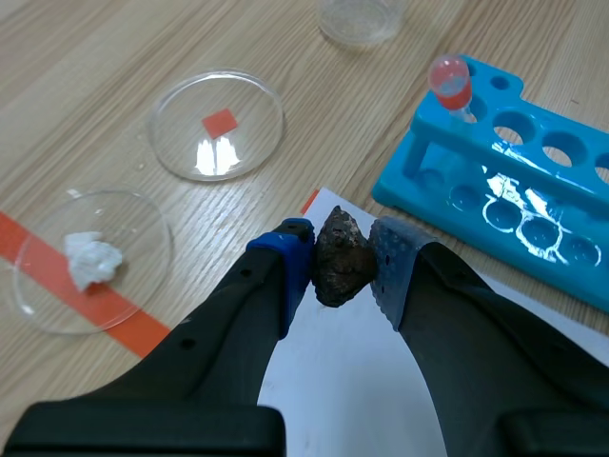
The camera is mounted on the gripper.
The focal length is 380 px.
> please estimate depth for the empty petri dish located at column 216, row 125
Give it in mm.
Approx. 257 mm.
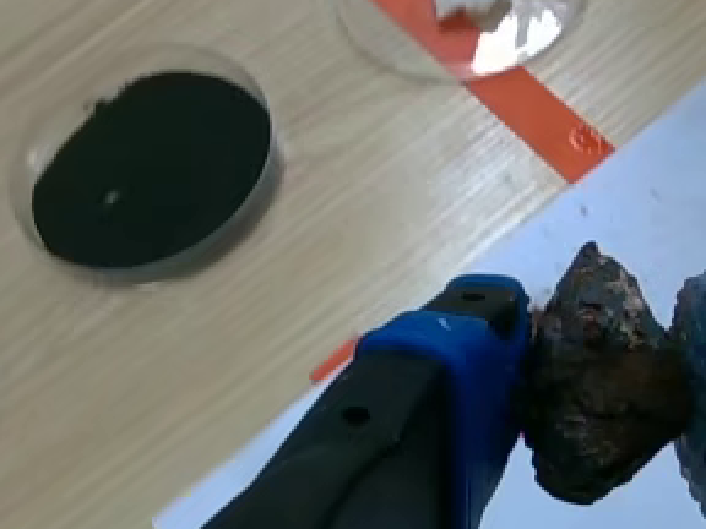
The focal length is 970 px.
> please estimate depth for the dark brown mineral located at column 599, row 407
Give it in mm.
Approx. 134 mm.
